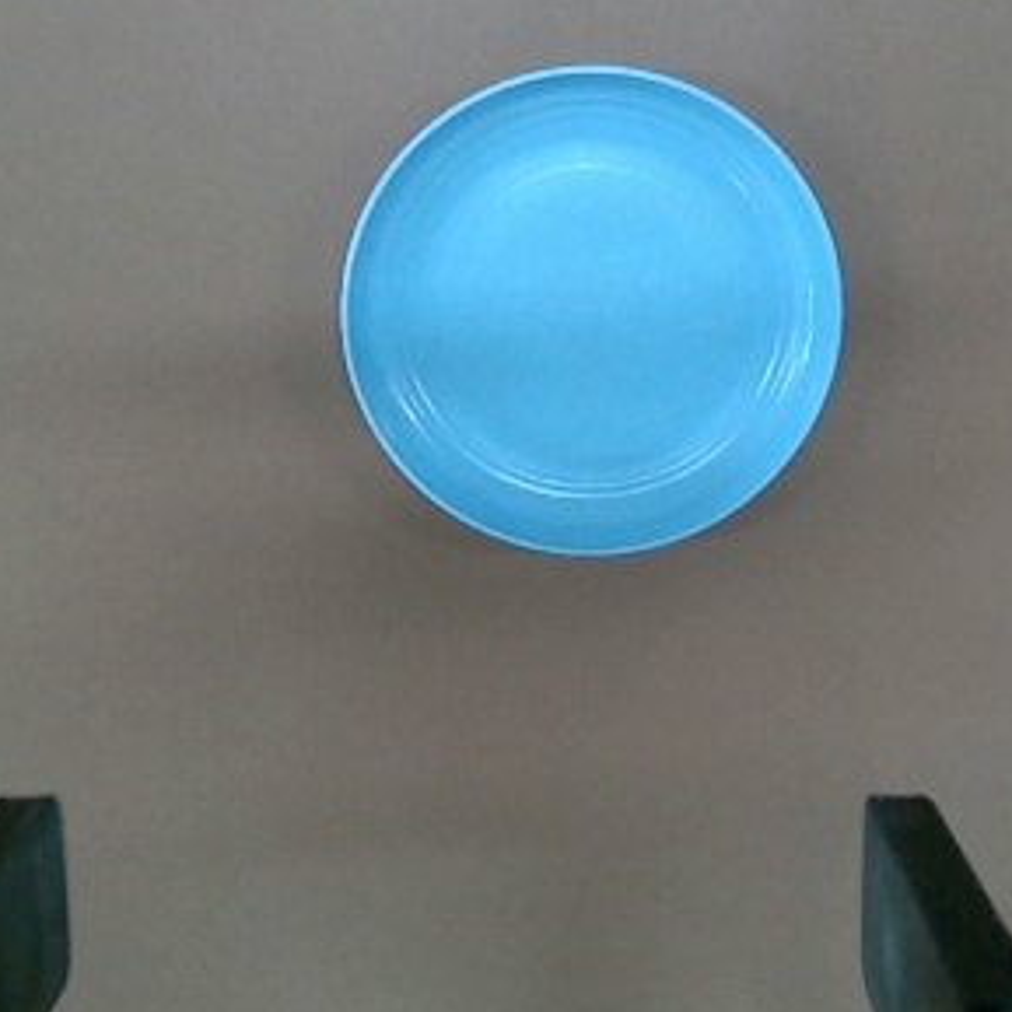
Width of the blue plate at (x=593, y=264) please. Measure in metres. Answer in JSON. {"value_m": 0.195}
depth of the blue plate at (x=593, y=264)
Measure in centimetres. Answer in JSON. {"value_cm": 55.0}
